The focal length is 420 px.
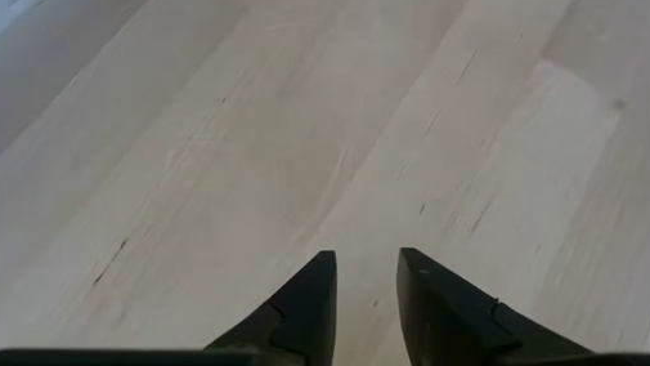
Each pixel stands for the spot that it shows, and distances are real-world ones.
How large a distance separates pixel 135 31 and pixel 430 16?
15.7cm

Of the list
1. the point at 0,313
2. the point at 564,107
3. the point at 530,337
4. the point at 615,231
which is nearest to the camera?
the point at 530,337

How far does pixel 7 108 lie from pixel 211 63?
100 millimetres

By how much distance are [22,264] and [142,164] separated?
65 mm

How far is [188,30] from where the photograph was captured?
0.721 ft

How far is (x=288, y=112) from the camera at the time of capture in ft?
0.674

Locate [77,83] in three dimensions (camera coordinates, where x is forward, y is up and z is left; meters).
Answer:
(0.206, 0.049, 0.123)

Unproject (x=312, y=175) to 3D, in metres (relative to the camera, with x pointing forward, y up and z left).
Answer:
(0.194, 0.003, 0.006)

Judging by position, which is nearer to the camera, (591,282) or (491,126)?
(591,282)

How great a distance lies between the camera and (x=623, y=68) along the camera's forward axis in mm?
224

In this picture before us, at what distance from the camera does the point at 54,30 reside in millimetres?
216

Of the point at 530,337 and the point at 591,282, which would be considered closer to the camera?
the point at 530,337

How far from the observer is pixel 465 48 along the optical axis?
0.734ft

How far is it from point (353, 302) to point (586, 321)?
0.101 m

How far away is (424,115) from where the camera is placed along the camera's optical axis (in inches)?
8.21

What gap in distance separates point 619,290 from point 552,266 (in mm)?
31

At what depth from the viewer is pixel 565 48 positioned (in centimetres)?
22.7

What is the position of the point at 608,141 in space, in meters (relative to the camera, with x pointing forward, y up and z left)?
(0.208, 0.021, -0.141)

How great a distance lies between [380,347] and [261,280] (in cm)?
5.7

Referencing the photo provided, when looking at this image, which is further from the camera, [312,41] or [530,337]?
[312,41]

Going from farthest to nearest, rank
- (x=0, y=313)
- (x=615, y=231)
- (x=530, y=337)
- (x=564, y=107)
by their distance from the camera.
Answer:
(x=564, y=107) > (x=615, y=231) > (x=0, y=313) > (x=530, y=337)

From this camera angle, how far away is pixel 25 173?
0.618ft

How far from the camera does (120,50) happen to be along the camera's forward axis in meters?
0.214
